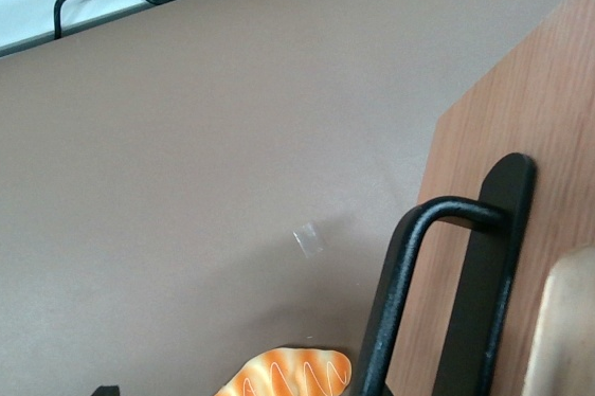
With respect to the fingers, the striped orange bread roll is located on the right.
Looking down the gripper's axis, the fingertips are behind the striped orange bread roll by 18 centimeters.
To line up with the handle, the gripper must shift right.
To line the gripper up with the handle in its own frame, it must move 3 centimeters up.
